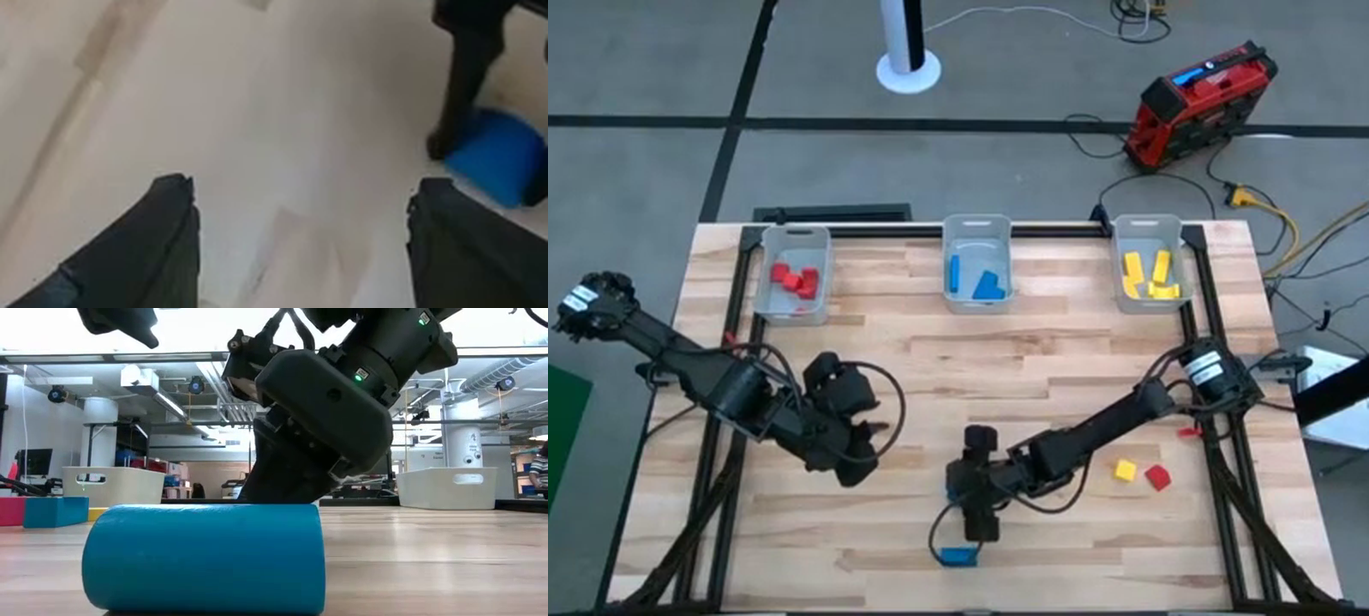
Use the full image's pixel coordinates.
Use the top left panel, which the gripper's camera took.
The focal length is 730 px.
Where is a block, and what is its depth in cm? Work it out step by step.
Location: (493, 158)
Opposite edges: (465, 135), (532, 176)
Span in the image = √((532 − 465)² + (176 − 135)²) = 79 px
True span ≈ 3.4 cm
Depth = focal length × true span / span in the image = 730 × 3.4 / 79 = 31.4 cm
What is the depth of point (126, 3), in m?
0.340
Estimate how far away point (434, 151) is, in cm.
32.3
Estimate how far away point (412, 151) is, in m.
0.326
